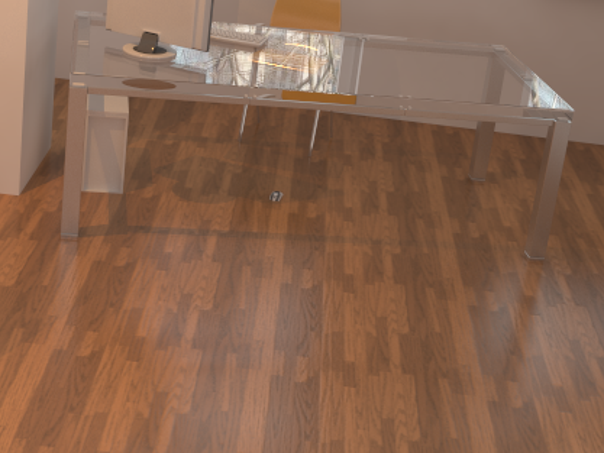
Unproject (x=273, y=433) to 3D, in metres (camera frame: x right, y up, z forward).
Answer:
(-0.10, -0.70, 4.38)

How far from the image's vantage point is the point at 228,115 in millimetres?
7518

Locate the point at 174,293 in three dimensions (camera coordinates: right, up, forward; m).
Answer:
(-0.52, -0.27, 5.27)

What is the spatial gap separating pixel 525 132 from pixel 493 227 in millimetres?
1640

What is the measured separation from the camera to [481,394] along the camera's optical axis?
480 centimetres

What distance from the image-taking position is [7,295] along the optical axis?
507 centimetres

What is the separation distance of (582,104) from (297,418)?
13.0 feet

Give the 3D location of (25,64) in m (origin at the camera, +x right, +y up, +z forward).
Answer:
(-1.25, 0.73, 5.78)

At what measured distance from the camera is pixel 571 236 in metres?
6.37

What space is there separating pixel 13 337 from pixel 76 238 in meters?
0.96

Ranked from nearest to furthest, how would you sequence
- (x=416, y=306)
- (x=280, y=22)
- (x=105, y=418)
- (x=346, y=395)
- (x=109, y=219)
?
(x=105, y=418) → (x=346, y=395) → (x=416, y=306) → (x=109, y=219) → (x=280, y=22)

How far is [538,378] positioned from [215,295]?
1.34 meters

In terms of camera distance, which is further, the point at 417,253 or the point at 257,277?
the point at 417,253

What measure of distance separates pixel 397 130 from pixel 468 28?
2.44ft

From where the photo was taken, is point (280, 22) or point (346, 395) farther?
point (280, 22)

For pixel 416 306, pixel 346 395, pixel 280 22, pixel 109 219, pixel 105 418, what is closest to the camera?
pixel 105 418

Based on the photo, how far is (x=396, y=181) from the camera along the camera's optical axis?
6.81 m

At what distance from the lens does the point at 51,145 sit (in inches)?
264

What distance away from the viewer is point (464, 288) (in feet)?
18.5

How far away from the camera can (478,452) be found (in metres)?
4.42

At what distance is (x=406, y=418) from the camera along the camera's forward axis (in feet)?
15.0

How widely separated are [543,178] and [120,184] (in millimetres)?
2002
